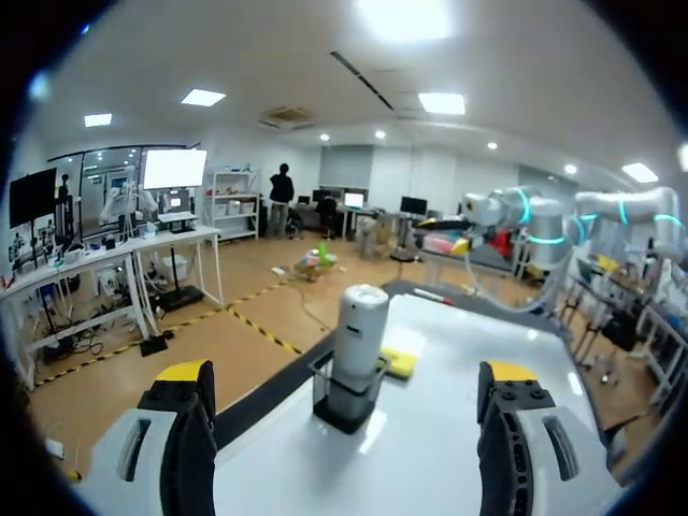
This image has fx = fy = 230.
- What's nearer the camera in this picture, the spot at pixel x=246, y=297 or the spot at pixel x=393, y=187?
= spot at pixel x=246, y=297
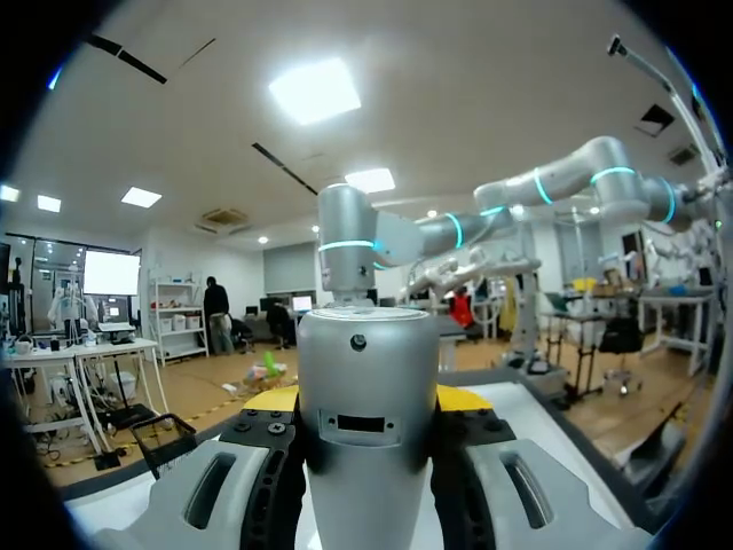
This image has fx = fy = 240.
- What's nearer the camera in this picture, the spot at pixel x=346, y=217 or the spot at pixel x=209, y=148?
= spot at pixel x=346, y=217
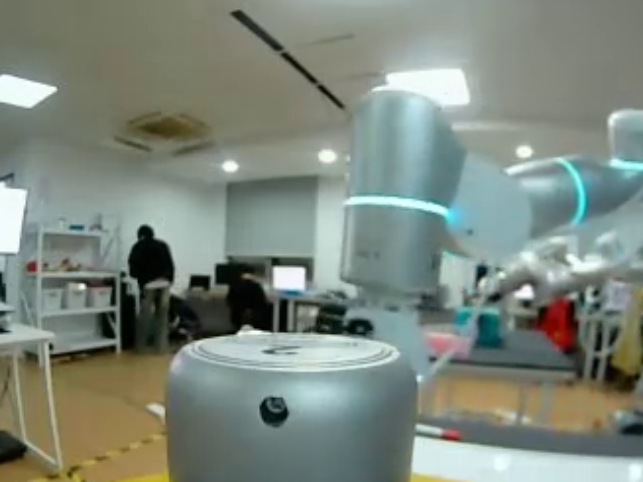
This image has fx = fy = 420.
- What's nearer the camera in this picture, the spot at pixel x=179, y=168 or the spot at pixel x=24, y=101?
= spot at pixel x=24, y=101
